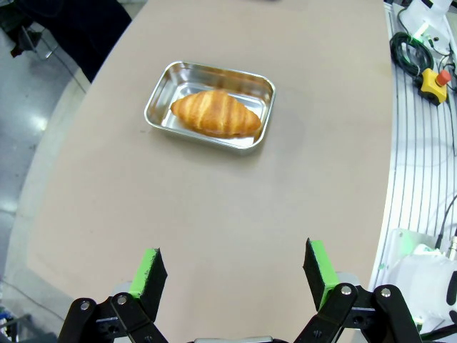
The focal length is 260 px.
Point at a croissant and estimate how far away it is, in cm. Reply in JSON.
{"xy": [213, 113], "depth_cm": 39.1}
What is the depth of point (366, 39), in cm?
47.3
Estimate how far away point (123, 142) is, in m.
0.43
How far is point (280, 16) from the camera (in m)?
0.49
